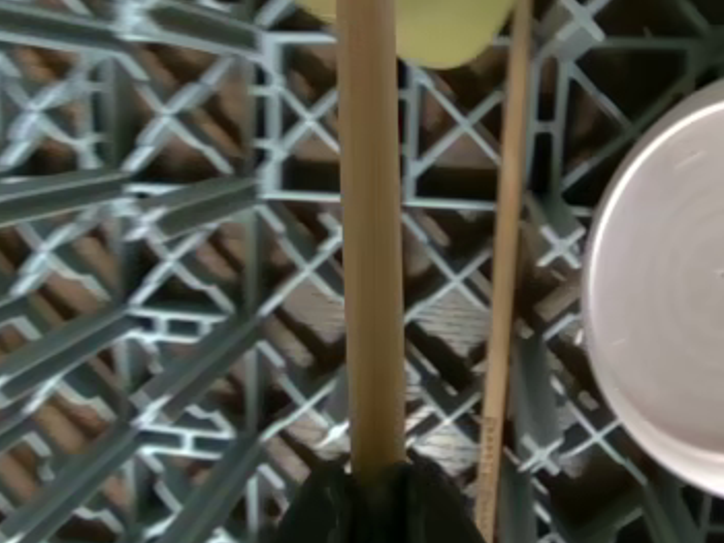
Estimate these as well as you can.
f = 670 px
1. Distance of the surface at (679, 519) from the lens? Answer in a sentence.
Seen from the camera, the surface at (679, 519) lies at a depth of 227 millimeters.
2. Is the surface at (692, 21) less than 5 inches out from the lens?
no
